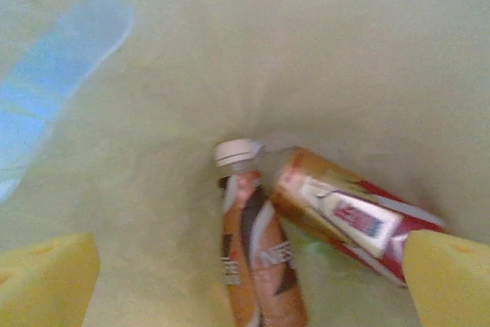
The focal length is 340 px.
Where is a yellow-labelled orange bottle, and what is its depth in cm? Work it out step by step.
Pixel: (256, 251)
Edge pixels: (222, 244), (282, 230)
Size in pixels = √((282 - 222)² + (244 - 230)²) = 62 px
Physical size ≈ 5.3 cm
Depth = focal length × physical size / size in pixels = 340 × 5.3 / 62 = 29.1 cm
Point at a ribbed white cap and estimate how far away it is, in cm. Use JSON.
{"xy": [235, 150], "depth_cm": 31.5}
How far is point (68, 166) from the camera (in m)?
0.28
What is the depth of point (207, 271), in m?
0.34
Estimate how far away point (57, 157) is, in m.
0.26
